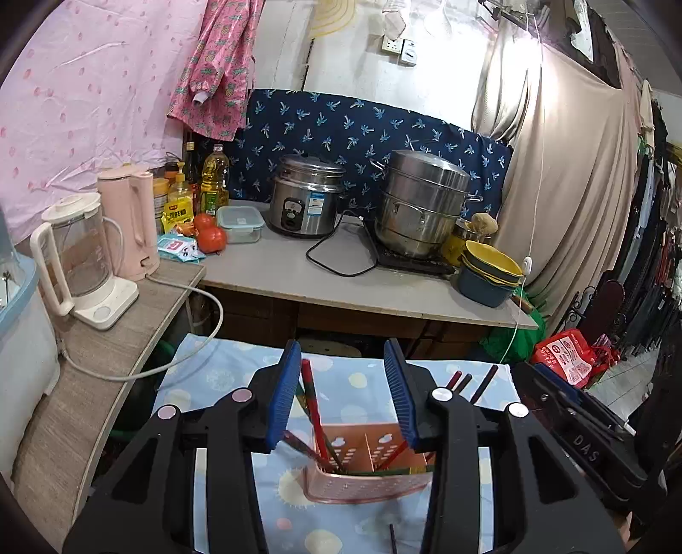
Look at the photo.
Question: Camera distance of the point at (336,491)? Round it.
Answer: 23 centimeters

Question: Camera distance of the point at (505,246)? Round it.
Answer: 102 centimeters

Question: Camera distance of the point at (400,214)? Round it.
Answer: 77 centimeters

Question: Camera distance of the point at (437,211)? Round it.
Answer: 74 centimeters

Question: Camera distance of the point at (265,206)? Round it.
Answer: 110 centimeters

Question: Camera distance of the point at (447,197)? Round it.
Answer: 71 centimeters

